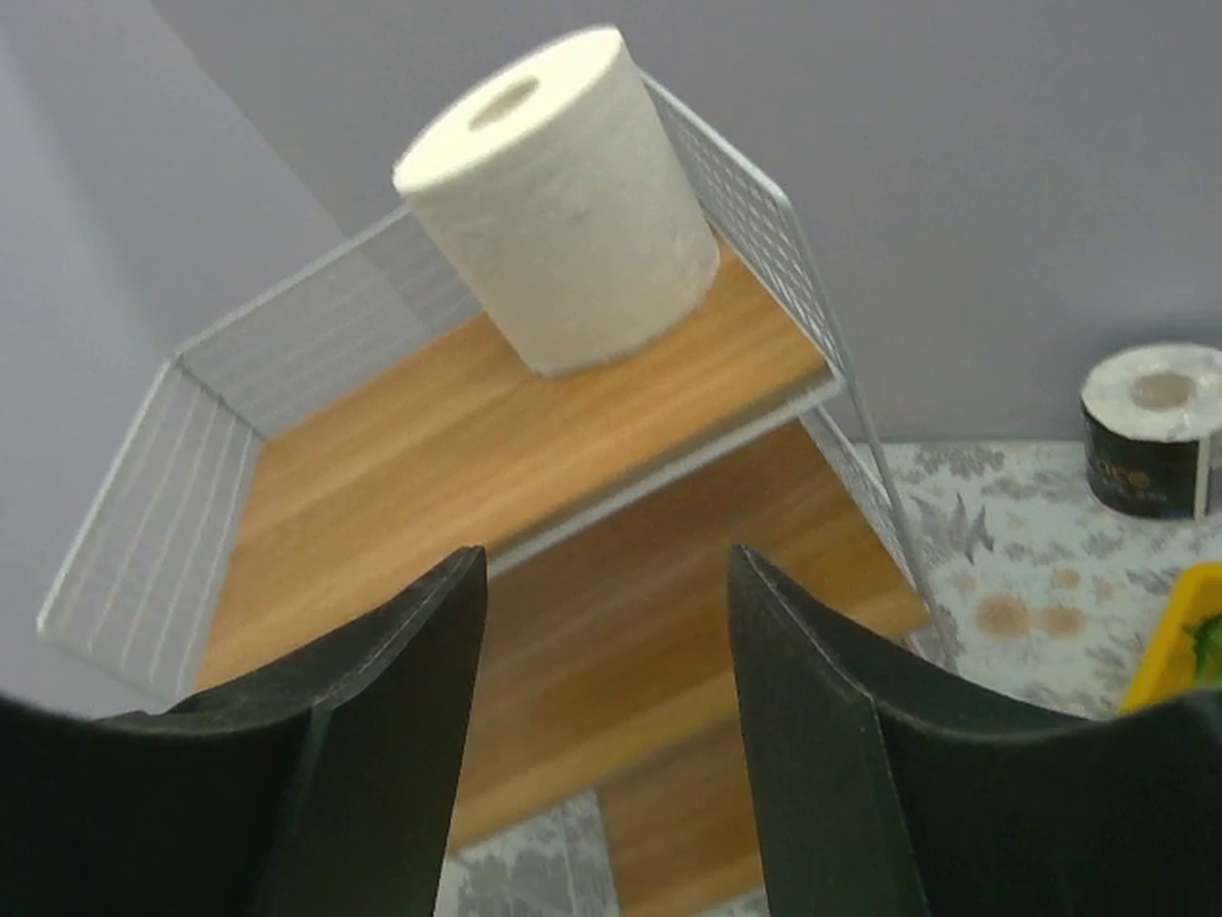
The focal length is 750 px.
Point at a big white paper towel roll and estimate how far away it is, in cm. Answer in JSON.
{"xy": [545, 182], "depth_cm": 27.3}
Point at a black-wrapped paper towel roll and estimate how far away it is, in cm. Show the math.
Position in the image: (1152, 400)
Edges: (1151, 346), (1151, 516)
Apparent size = 516 - 346 = 170 px
True size ~ 13.0 cm
Depth = focal length * true size / apparent size = 750 * 13.0 / 170 = 57.4 cm
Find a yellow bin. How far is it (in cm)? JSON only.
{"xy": [1165, 677], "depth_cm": 46.7}
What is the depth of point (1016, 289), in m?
0.60
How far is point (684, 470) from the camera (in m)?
0.28
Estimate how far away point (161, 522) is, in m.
0.35
